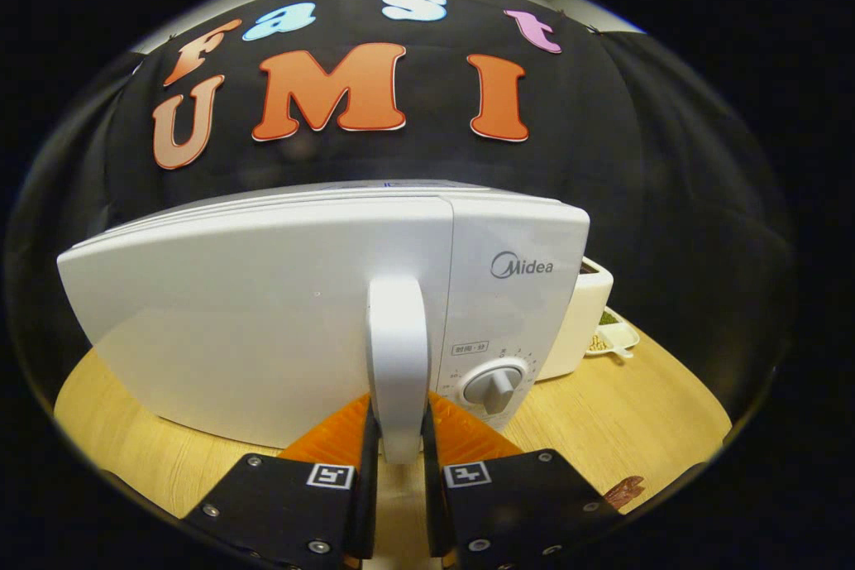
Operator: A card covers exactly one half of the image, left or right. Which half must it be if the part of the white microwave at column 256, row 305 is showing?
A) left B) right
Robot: B
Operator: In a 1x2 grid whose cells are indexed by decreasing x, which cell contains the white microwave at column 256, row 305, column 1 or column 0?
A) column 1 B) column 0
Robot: A
